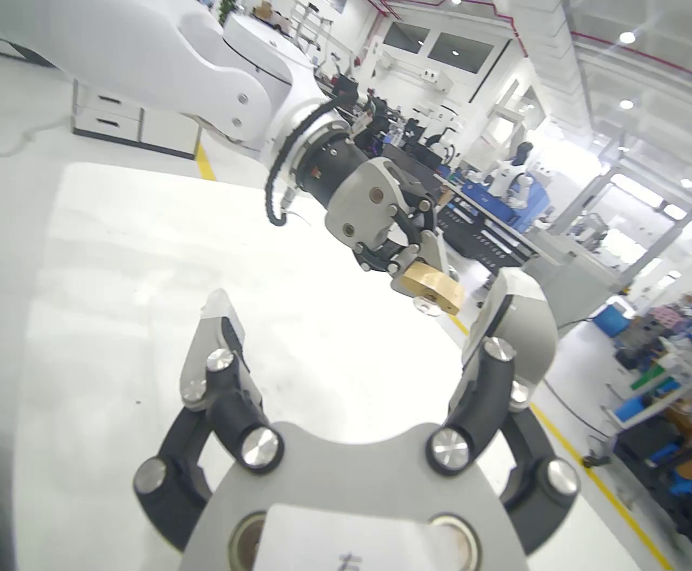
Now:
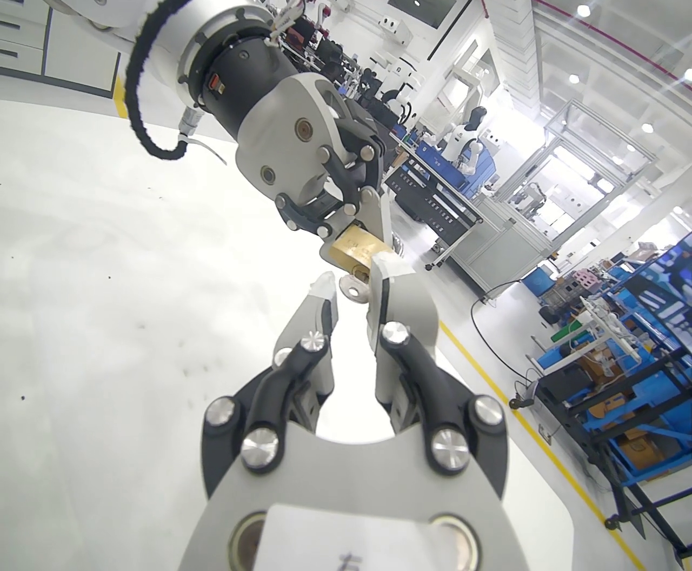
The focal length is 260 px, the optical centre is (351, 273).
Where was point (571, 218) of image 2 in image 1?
[642, 248]
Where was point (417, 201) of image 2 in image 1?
[465, 237]
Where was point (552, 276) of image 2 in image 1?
[626, 314]
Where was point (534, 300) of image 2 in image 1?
[607, 342]
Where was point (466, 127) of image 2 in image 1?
[513, 163]
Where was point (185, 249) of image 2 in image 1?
[267, 286]
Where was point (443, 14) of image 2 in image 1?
[482, 59]
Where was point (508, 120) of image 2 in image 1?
[559, 150]
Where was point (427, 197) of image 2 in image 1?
[476, 233]
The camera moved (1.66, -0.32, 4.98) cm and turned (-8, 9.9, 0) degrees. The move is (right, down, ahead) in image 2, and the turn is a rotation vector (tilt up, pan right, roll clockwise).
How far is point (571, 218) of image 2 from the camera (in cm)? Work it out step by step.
Same point in image 1: (642, 248)
Lens distortion: too large to triangulate
Depth by eye ≈ 227.1 cm
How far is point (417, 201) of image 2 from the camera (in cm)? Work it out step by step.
Same point in image 1: (465, 237)
Lens distortion: small
Without the rotation = (465, 237) rotated by (8, -9.9, 0) degrees = (417, 202)
Shift in y = 202 - 201 = 1 px, too small to triangulate
Depth by eye ≈ 274.7 cm
